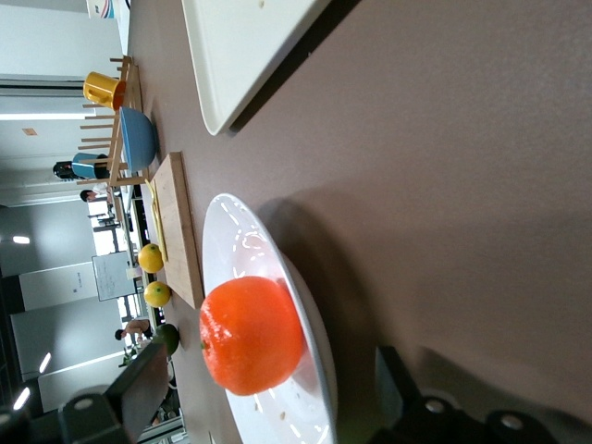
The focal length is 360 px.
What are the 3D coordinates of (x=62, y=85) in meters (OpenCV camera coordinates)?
(-0.711, -0.416, 1.068)

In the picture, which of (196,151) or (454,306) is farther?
(196,151)

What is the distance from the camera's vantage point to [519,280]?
10.9 centimetres

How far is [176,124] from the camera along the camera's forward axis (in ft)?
1.788

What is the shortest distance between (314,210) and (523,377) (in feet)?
0.430

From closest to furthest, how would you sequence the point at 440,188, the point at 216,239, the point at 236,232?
the point at 440,188
the point at 236,232
the point at 216,239

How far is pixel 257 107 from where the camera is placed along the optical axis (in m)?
0.263

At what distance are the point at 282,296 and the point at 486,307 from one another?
0.396 feet

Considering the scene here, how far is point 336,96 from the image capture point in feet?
0.579

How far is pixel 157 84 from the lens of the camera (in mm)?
634

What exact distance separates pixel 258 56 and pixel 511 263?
20.5 cm

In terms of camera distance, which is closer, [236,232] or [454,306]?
[454,306]

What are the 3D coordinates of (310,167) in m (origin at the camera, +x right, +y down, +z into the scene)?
(0.007, -0.032, 0.209)

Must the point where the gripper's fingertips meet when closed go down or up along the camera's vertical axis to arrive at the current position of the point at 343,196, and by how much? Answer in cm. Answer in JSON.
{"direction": "up", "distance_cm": 7.4}

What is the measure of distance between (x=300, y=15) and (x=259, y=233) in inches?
5.38

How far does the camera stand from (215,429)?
0.669 metres

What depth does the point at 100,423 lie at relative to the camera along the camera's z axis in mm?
97

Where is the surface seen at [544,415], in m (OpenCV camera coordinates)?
(0.075, 0.059, 0.108)

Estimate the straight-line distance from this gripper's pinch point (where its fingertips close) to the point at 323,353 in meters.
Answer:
0.028

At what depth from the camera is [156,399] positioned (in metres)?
0.140

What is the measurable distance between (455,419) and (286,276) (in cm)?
9.3

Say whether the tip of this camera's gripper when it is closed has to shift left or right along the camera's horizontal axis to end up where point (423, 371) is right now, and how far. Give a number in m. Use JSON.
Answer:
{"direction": "right", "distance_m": 0.064}

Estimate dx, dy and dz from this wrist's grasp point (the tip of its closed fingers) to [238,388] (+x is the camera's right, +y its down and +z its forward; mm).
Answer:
(-24, 37, 44)

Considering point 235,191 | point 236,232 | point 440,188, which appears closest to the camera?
point 440,188

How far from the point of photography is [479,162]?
0.115 metres

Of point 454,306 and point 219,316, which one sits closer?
point 454,306

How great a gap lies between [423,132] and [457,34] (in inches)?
1.31
